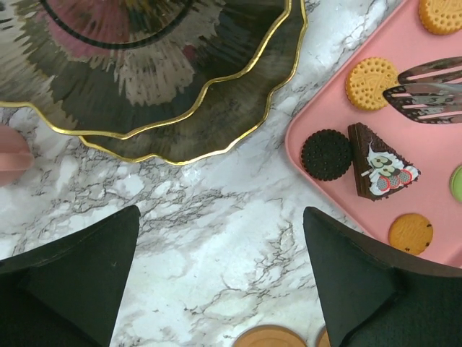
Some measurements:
From the spot where the gripper fingertips meet, where is the pink mug? I want three numbers in cm, along the camera axes x right, y down, z forward. Answer: (-16.5, -3.3, 7.2)
Work out the vector from the gripper's fingertips to the yellow cookie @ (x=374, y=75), giving x, y, z in cm along the camera axes x right, y down, z forward. Answer: (13.7, -11.3, 11.1)
